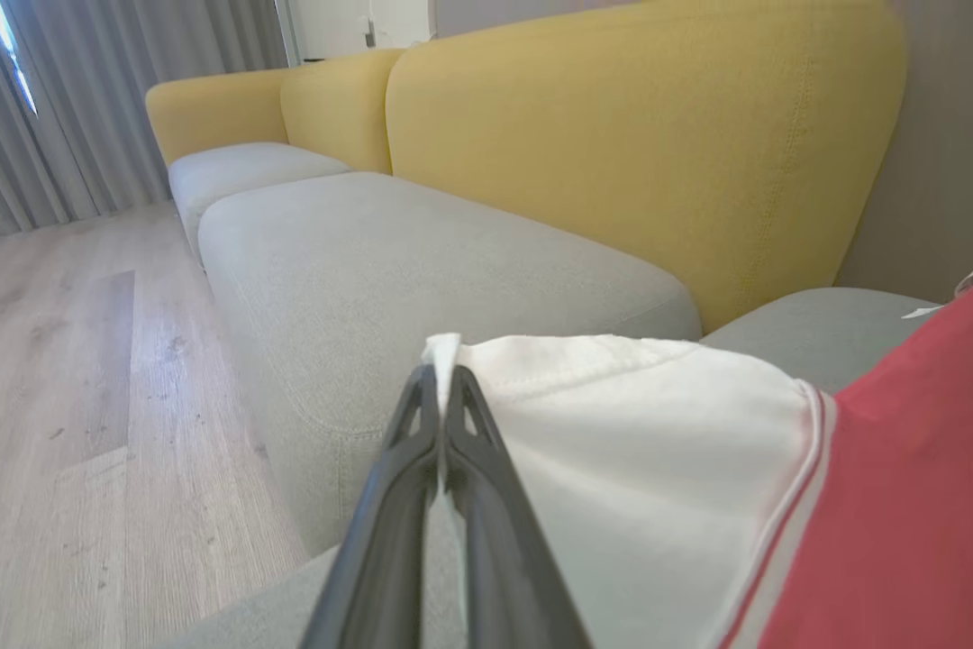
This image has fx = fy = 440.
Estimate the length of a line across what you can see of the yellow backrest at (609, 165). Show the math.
Actual size ≈ 110.3 cm
Edge pixels: (393, 165), (878, 165)
Apparent size = 878 - 393 = 485 px
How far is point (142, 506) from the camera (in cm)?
75.9
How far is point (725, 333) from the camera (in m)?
0.453
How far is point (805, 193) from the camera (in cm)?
53.7
